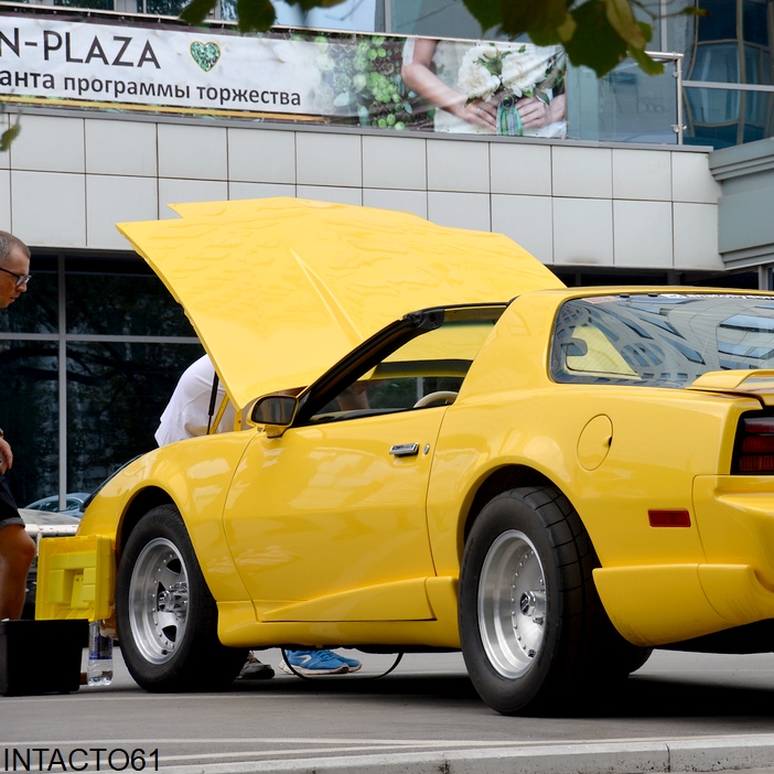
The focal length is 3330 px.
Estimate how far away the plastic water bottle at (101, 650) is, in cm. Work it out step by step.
Edge pixels: (100, 621), (99, 687)
Real size ~ 27.6 cm
Size in the image = sqrt((100 - 99)**2 + (687 - 621)**2) = 66 px
Depth = focal length * real size / size in the image = 3330 * 27.6 / 66 = 1392.5 cm
